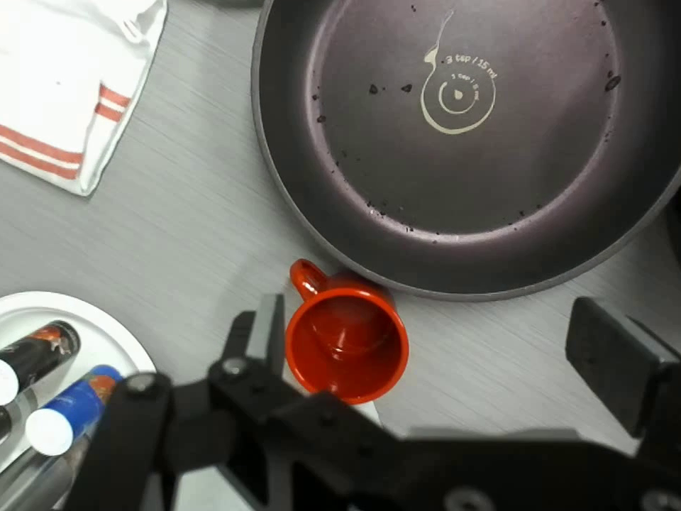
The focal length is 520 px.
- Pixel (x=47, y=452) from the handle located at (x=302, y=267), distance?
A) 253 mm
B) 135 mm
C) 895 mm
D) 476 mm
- A
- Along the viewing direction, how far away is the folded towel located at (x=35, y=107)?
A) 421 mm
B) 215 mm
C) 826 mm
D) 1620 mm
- A
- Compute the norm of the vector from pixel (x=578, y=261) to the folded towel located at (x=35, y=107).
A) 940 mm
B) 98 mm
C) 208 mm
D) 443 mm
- D
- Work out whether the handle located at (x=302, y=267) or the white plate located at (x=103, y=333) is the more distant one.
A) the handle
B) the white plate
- B
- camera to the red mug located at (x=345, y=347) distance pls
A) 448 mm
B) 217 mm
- A
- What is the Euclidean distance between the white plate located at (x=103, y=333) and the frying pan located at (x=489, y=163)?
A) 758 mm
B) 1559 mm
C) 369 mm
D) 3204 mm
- C
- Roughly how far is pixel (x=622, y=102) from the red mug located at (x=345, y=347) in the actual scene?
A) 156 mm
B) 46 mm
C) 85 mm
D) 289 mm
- D
